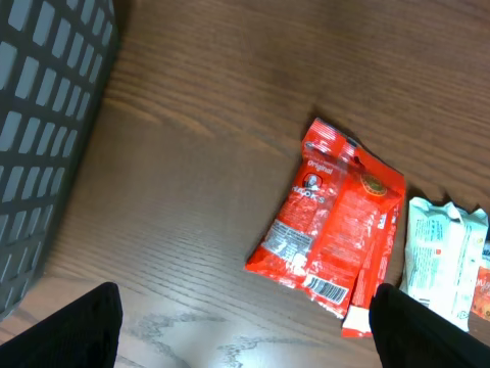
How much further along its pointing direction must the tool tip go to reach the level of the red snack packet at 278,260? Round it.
19 centimeters forward.
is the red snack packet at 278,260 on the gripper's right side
yes
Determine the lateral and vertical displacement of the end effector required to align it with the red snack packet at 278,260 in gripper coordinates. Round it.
3 centimeters right, 13 centimeters down.
